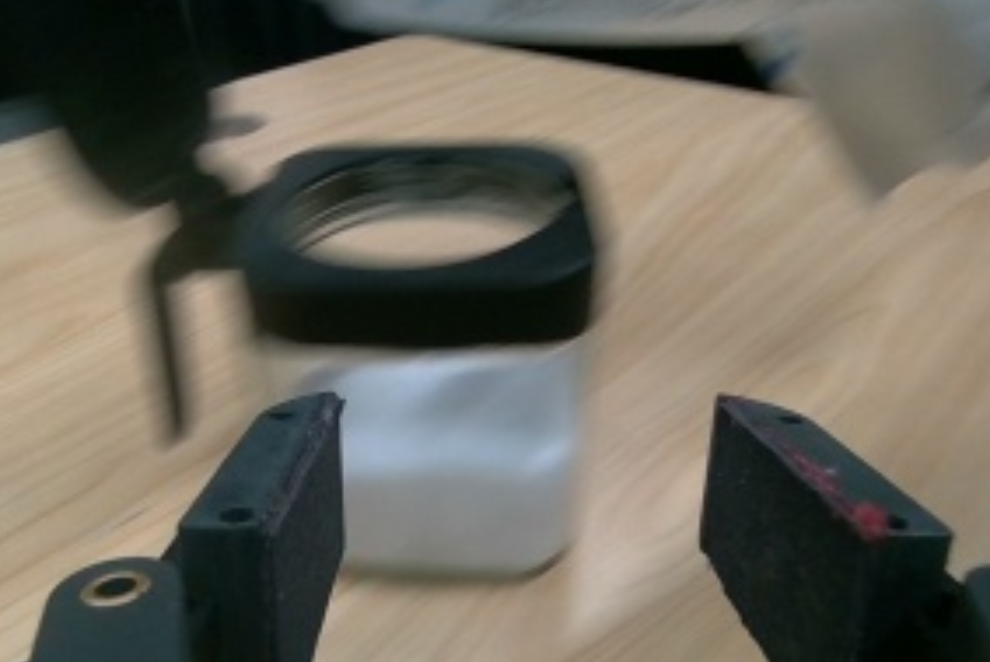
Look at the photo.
Operator: How wide is the jar, for grasping purposes? Roughly is fine.
Robot: 6 centimetres
Operator: At what distance from the camera does the jar appear? Roughly is fine.
Robot: 16 centimetres
Operator: What's the overall length of the jar? Roughly is fine.
Robot: 10 centimetres
